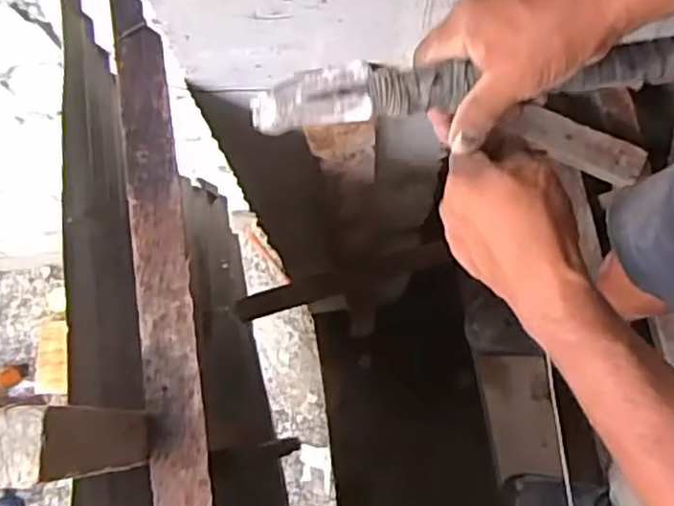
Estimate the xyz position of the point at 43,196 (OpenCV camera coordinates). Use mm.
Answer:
(-883, -171, 2152)

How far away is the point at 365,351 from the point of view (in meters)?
2.25

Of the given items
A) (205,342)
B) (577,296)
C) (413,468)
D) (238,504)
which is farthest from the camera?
(413,468)

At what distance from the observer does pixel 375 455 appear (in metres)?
2.17

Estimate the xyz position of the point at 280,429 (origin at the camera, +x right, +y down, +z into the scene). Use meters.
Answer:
(-0.194, 0.620, 2.525)

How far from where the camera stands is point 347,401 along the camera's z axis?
2.21 metres

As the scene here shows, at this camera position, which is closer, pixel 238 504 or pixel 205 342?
pixel 205 342

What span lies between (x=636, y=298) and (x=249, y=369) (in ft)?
2.76

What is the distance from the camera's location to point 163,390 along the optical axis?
64.5 centimetres

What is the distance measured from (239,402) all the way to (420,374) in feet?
2.89

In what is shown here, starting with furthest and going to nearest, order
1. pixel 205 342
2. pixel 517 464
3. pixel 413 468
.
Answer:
pixel 413 468 → pixel 205 342 → pixel 517 464

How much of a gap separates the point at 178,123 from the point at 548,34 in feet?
5.38

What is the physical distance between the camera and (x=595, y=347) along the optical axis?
36.3 cm

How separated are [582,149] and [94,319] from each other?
36.12 inches

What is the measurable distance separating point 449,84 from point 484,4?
5.3cm

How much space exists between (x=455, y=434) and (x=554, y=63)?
1918 millimetres

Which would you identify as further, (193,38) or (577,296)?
(193,38)

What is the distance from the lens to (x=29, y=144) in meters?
1.81

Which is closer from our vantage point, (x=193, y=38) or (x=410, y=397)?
(x=193, y=38)

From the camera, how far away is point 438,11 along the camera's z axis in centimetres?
63.9

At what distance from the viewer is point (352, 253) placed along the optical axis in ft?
4.57

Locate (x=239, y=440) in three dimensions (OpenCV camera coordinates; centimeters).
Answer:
(-19.7, 38.1, 146.8)

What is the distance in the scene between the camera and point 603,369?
36.1 cm
